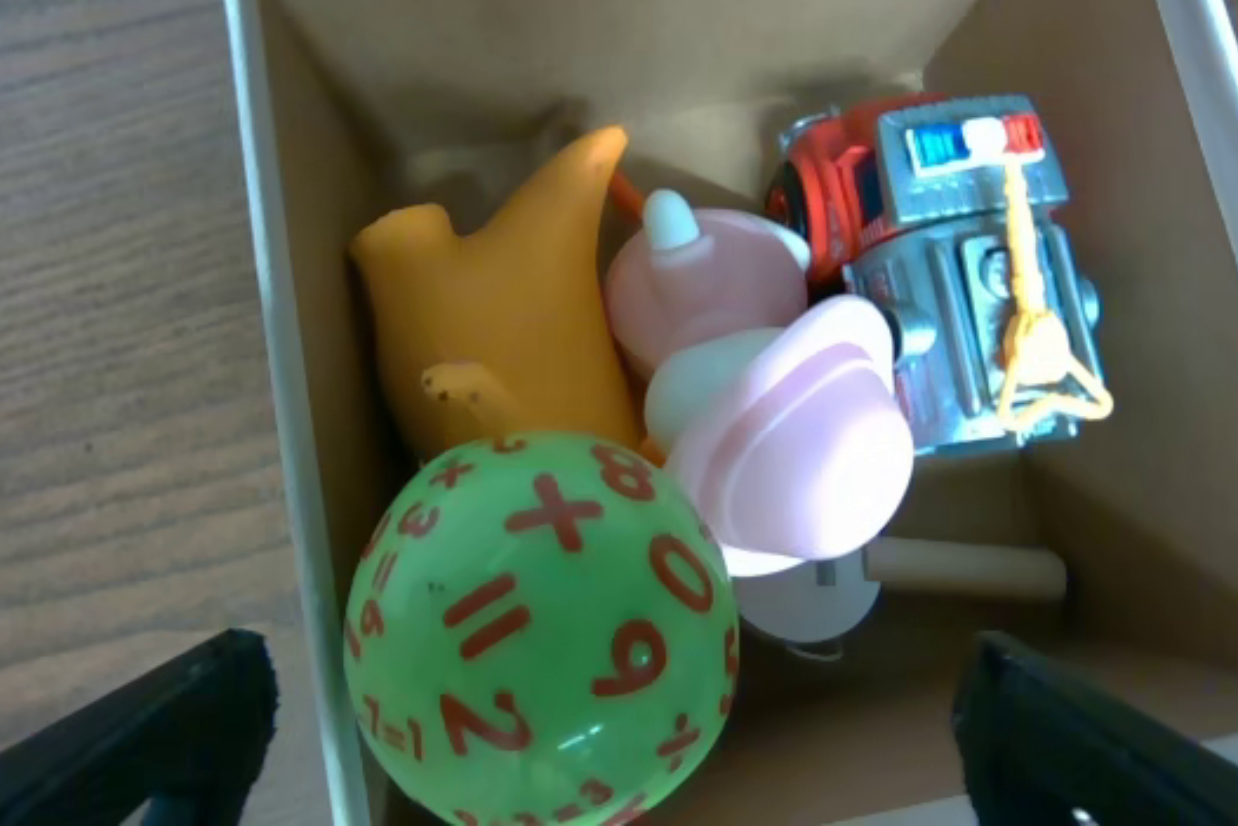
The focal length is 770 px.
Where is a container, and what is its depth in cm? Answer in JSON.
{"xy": [403, 74], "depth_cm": 20.0}
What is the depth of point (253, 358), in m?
0.233
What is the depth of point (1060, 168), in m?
0.177
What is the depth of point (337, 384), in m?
0.153
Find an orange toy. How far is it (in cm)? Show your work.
Position in the image: (493, 335)
Opposite edges: (373, 301), (599, 288)
Apparent size = √((599 − 373)² + (301 − 288)²) = 226 px
Physical size ≈ 5.4 cm
Distance = focal length × physical size / apparent size = 770 × 5.4 / 226 = 18.4 cm
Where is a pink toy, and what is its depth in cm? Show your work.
Position in the image: (707, 271)
Opposite edges: (609, 300), (789, 232)
Apparent size = √((789 − 609)² + (300 − 232)²) = 192 px
Physical size ≈ 5.0 cm
Distance = focal length × physical size / apparent size = 770 × 5.0 / 192 = 20.1 cm
